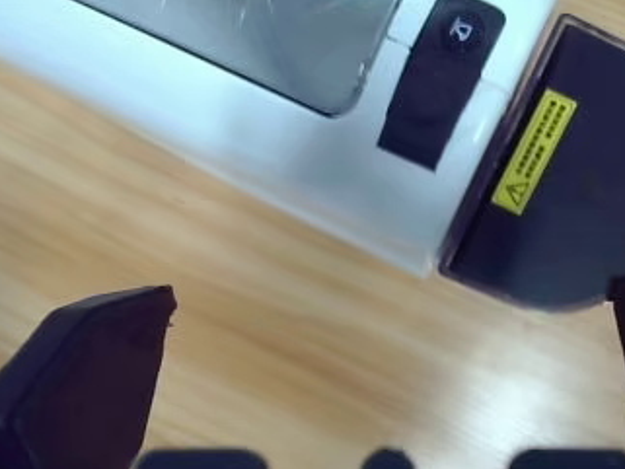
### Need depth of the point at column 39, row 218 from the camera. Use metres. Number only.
0.442

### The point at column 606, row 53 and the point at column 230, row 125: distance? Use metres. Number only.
0.136

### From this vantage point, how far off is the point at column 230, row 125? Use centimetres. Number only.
19.8

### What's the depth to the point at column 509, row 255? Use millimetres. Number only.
212

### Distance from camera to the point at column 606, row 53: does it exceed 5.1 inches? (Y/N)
Y

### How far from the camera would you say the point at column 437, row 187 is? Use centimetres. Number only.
17.3

